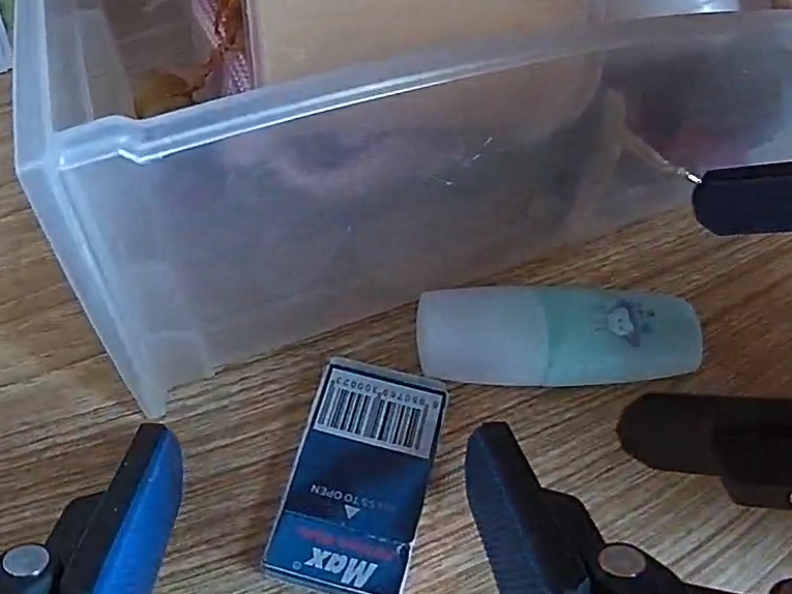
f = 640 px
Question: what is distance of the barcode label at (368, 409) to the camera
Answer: approximately 13.0 cm

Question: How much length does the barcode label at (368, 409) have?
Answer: approximately 2.5 cm

